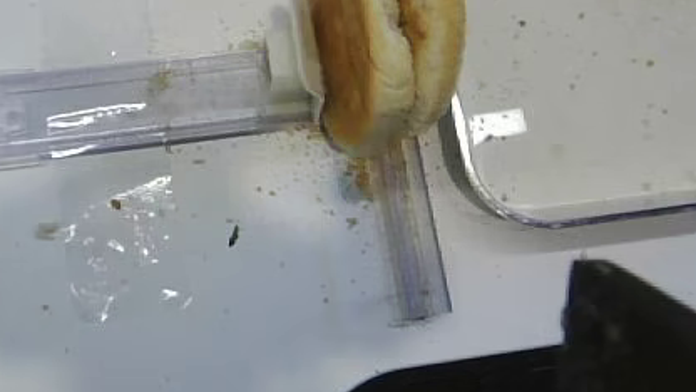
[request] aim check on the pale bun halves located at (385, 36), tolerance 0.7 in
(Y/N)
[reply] N.
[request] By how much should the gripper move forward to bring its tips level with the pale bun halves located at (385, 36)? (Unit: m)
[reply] 0.149 m.
